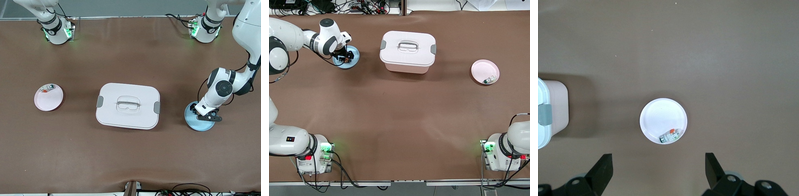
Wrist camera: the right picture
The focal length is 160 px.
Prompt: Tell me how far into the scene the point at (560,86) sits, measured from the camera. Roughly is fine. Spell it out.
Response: Five hundred seventy-six millimetres

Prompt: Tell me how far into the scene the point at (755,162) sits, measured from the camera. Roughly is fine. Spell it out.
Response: Six hundred forty-nine millimetres

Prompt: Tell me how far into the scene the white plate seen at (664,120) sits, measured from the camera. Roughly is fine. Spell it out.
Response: Six hundred twenty-eight millimetres

